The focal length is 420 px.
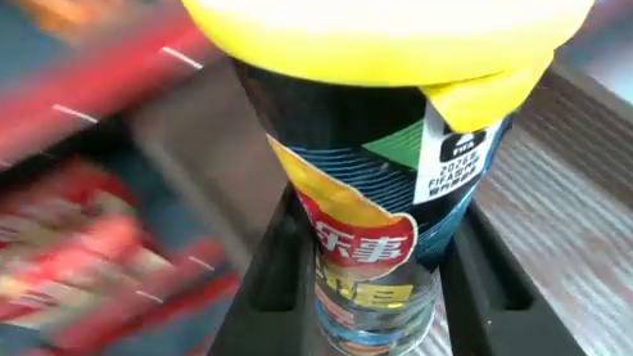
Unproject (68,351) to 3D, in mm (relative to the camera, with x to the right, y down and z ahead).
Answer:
(-434, 306, 753)

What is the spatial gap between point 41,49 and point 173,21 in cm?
12.4

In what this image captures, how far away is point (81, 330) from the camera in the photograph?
73.3cm

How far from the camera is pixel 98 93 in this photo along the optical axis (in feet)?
1.333

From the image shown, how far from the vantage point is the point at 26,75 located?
1.337 feet

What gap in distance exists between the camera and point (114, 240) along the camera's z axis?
0.651 m

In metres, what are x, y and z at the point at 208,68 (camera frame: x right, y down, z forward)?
(-0.111, -0.113, 0.449)

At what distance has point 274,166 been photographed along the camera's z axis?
1.559 ft

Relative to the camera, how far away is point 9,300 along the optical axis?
622mm

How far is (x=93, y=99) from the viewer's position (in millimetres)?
405

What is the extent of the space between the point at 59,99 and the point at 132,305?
1.536 feet

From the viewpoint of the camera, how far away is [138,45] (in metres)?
0.417

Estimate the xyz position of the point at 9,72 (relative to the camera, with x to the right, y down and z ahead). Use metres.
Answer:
(-0.282, -0.097, 0.409)

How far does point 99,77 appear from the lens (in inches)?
15.98
